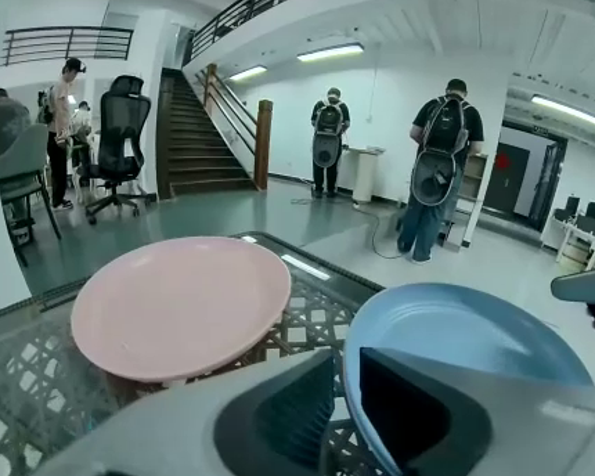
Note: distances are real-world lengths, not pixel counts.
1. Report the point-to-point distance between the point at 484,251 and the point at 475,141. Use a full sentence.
A string stretched from the point at 484,251 to the point at 475,141 would measure 1.73 meters.
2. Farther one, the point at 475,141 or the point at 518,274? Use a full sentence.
Of the two, the point at 475,141 and the point at 518,274, the farther is the point at 518,274.
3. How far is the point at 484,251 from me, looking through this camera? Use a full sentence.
Looking through the camera, the point at 484,251 is about 2.11 meters away.
